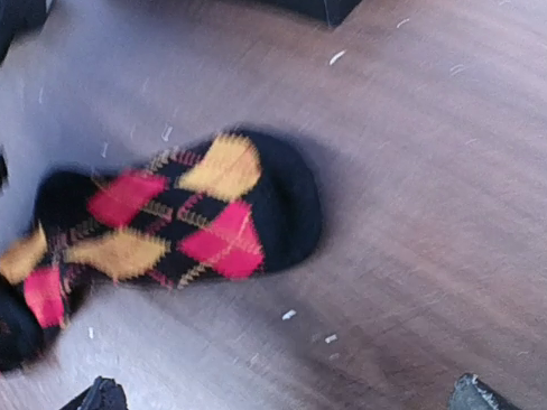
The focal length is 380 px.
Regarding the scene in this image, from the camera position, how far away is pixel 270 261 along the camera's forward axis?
0.565 feet

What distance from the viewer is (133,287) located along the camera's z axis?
0.613ft

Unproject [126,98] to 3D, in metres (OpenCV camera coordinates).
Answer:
(-0.104, -0.075, 0.247)

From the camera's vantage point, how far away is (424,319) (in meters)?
0.149

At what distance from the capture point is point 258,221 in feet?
0.582

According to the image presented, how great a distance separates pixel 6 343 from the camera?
0.563 ft

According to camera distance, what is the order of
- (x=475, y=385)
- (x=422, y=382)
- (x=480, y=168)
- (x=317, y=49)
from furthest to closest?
1. (x=317, y=49)
2. (x=480, y=168)
3. (x=422, y=382)
4. (x=475, y=385)

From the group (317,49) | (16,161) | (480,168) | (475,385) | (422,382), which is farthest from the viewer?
(16,161)

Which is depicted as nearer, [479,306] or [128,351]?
[479,306]

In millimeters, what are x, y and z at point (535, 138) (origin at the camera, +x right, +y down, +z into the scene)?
(139, -35, 167)

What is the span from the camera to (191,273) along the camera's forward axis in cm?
17.9

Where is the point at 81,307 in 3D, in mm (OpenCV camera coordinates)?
(-108, 58, 190)

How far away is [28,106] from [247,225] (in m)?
0.249

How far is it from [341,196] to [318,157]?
0.98 inches

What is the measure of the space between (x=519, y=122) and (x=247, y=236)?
15.6 centimetres

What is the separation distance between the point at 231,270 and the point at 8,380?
169 millimetres

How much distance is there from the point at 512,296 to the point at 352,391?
3.22 inches

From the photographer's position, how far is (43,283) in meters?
0.189

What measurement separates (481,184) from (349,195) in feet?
0.217

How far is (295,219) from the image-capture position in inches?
6.87

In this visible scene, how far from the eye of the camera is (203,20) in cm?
26.2

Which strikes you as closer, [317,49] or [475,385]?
[475,385]
